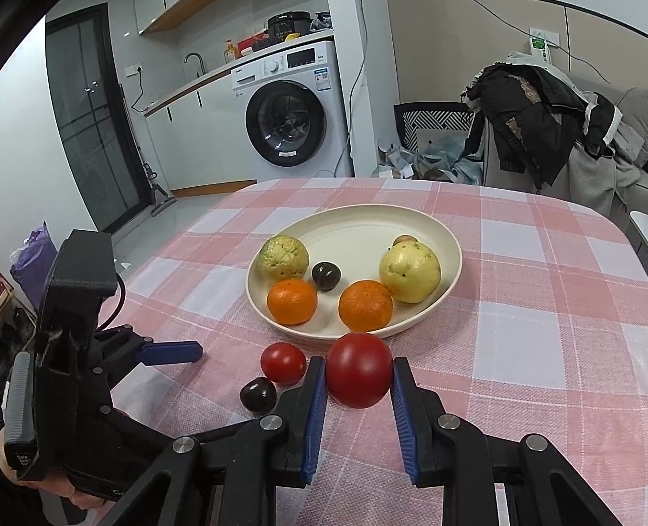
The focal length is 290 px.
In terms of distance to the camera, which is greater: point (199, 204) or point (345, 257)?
Point (199, 204)
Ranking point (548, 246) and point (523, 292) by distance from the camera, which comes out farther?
Point (548, 246)
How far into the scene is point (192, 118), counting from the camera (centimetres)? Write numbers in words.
One hundred sixty-five centimetres
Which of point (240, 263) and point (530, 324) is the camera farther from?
Point (240, 263)
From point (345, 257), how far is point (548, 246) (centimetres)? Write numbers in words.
Twenty-two centimetres
